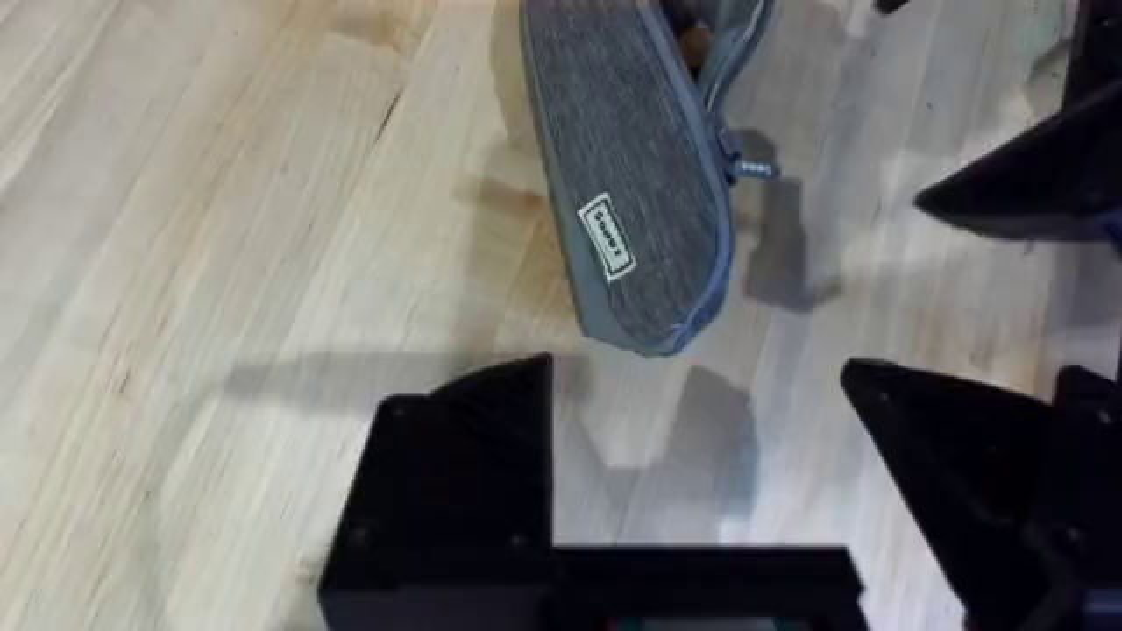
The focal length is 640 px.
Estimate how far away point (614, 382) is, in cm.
32.6
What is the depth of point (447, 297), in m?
0.32
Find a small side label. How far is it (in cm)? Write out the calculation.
Position in the image: (598, 218)
Endpoints: (592, 202), (624, 274)
Size in pixels = √((624 - 592)² + (274 - 202)²) = 79 px
Physical size ≈ 3.7 cm
Distance = focal length · physical size / size in pixels = 640 · 3.7 / 79 = 30.0 cm
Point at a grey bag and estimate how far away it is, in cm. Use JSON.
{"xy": [640, 155], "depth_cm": 27.1}
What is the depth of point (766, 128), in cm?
36.9
